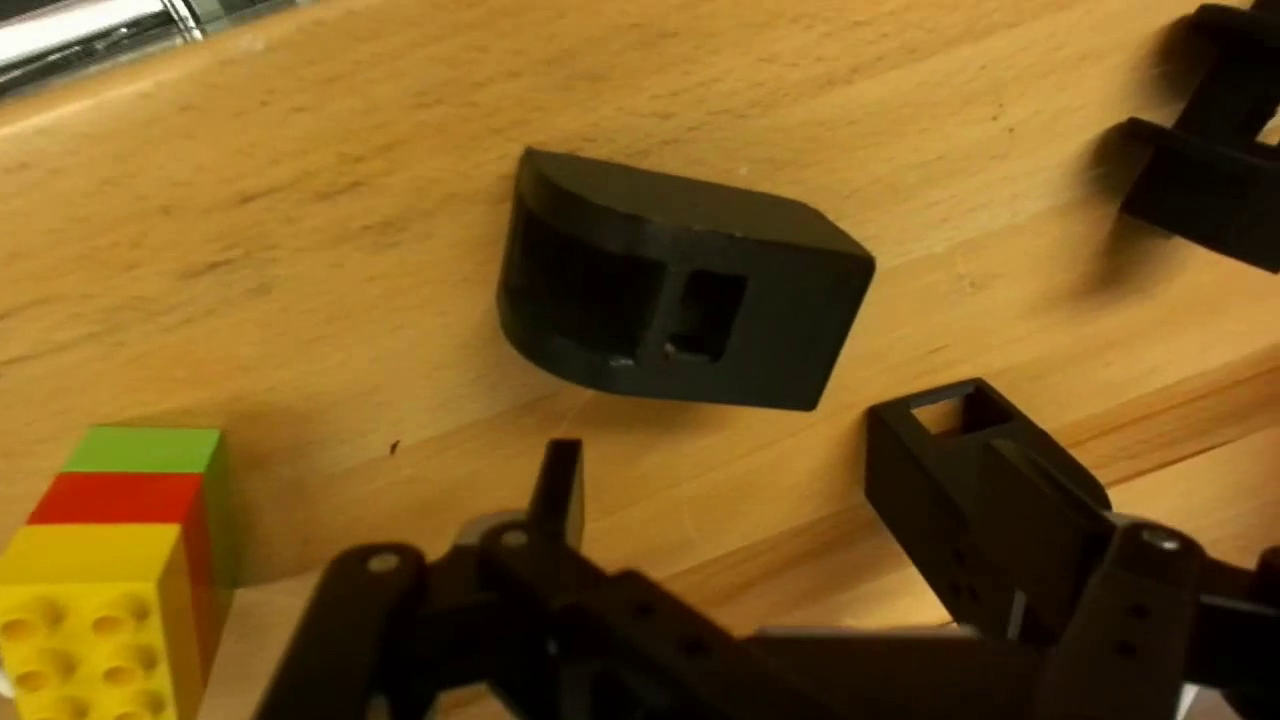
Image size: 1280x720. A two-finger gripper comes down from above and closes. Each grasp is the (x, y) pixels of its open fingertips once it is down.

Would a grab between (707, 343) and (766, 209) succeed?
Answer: No

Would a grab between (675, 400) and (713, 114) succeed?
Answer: Yes

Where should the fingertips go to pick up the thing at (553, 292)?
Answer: [[682, 410], [800, 119]]

